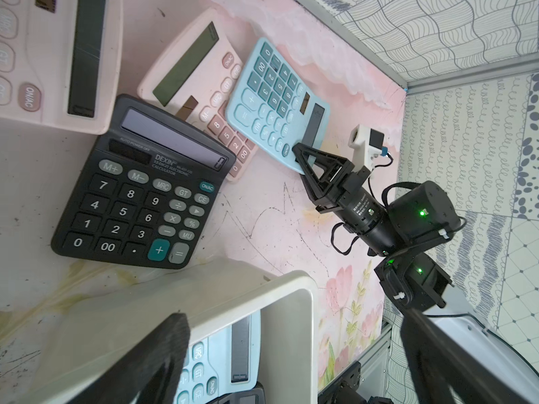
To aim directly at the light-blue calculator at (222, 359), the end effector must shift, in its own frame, down.
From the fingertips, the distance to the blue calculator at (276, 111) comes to 27 centimeters.
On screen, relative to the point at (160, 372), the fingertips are higher.
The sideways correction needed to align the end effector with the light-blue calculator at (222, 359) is 8 centimeters left.
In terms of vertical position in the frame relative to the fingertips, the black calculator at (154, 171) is further up.
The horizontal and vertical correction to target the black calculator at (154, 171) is 14 centimeters left and 1 centimeter up.
